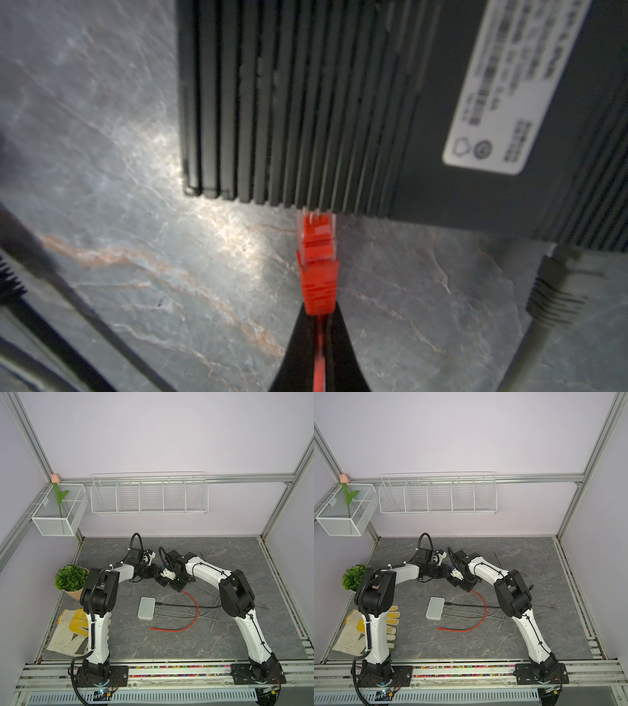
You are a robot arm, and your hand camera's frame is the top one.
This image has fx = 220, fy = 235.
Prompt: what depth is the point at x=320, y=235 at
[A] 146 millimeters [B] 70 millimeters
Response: B

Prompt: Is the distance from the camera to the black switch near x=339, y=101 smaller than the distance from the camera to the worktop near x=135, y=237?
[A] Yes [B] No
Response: A

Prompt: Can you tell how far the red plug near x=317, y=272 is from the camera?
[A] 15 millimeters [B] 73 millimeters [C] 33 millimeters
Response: B

